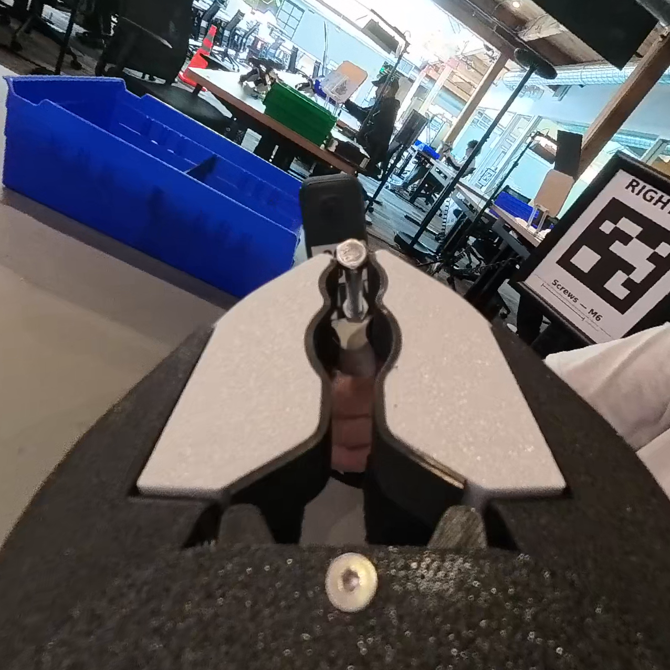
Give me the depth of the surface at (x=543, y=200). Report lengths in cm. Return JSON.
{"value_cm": 242.1}
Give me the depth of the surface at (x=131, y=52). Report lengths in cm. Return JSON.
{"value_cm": 188.7}
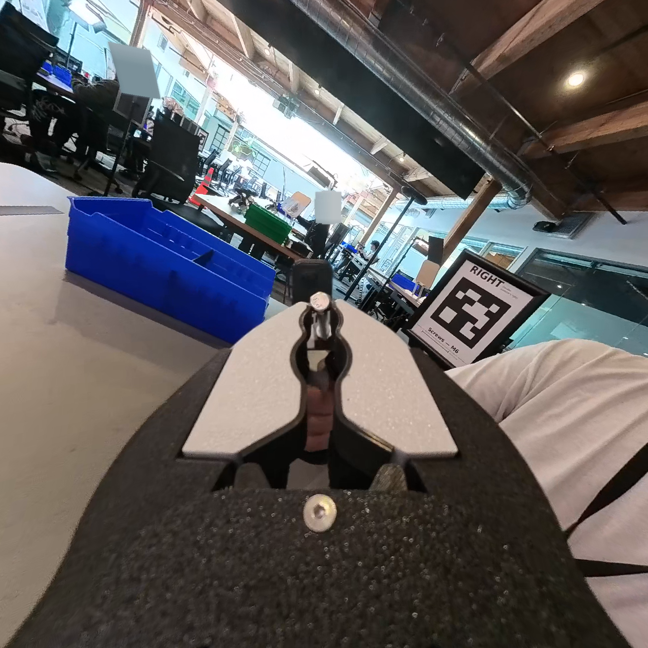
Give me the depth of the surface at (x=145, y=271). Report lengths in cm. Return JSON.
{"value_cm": 39.3}
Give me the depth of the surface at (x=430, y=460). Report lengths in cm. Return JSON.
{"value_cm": 6.2}
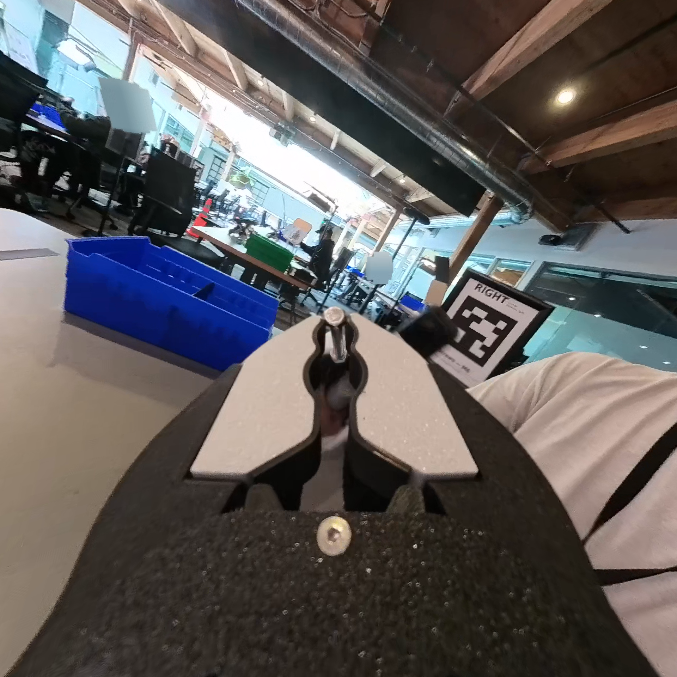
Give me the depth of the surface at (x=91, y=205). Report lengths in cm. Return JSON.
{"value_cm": 328.9}
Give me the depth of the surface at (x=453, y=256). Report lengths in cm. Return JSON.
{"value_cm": 429.5}
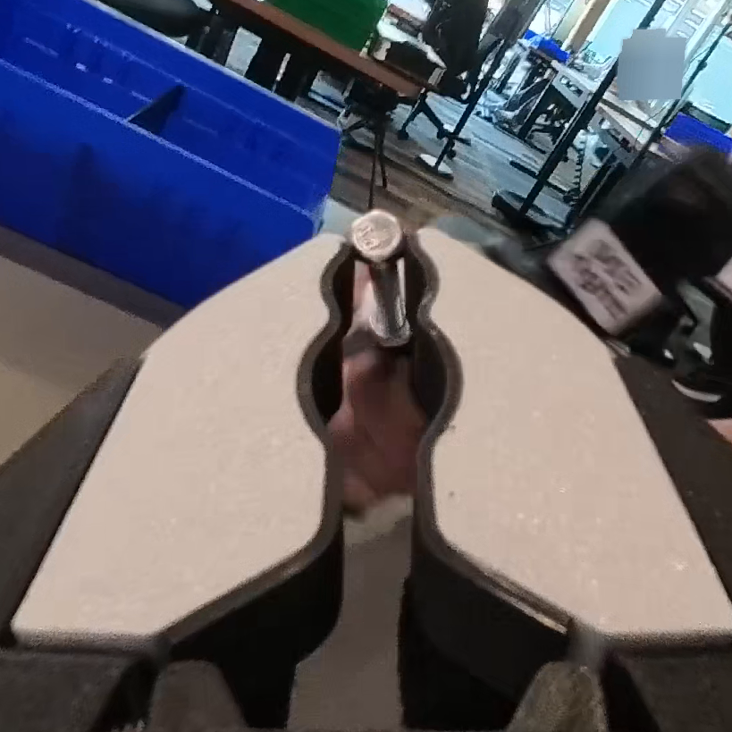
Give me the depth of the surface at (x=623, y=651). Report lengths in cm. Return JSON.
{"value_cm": 6.4}
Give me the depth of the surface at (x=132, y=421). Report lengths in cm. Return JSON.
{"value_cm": 8.7}
